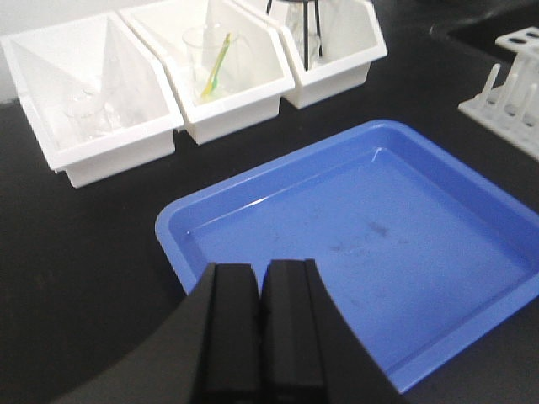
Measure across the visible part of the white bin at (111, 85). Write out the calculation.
True span ≈ 15.4 cm
Endpoints: (27, 117), (162, 67)
Apparent span = √((162 − 27)² + (117 − 67)²) = 144 px
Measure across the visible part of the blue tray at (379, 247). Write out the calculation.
True span ≈ 28.7 cm
Endpoints: (231, 178), (515, 310)
Apparent span = √((515 − 231)² + (310 − 178)²) = 313 px
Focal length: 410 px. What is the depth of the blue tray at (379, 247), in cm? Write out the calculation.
Distance from the camera = focal length × true span / apparent span = 410 × 28.7 / 313 = 37.6 cm
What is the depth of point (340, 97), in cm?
63.0
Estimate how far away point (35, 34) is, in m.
0.565
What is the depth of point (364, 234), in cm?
43.4
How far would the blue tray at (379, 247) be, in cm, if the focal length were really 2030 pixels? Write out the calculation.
Distance from the camera = focal length × true span / apparent span = 2030 × 28.7 / 313 = 186.1 cm
